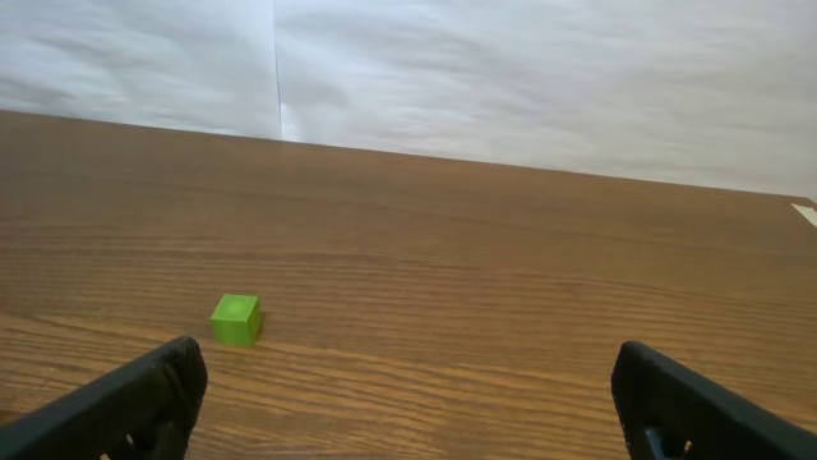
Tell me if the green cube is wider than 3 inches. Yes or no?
No
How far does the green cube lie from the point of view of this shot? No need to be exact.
Approx. 12 inches
